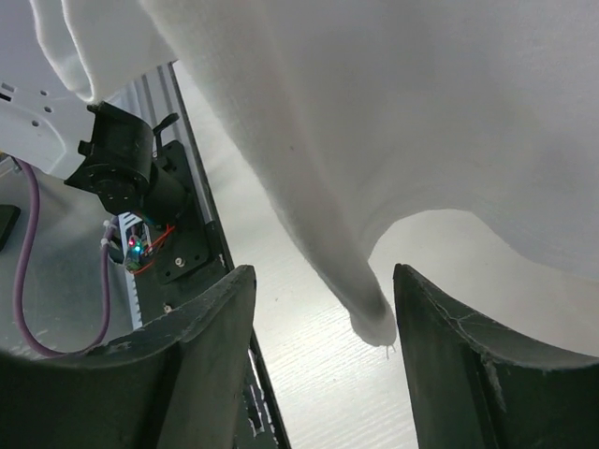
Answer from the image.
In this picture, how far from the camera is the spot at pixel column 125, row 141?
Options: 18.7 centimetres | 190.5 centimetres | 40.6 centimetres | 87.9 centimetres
40.6 centimetres
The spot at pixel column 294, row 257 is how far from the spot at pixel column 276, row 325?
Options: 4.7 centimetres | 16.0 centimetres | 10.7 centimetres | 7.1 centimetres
7.1 centimetres
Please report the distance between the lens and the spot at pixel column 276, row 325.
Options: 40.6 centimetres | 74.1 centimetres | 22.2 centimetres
40.6 centimetres
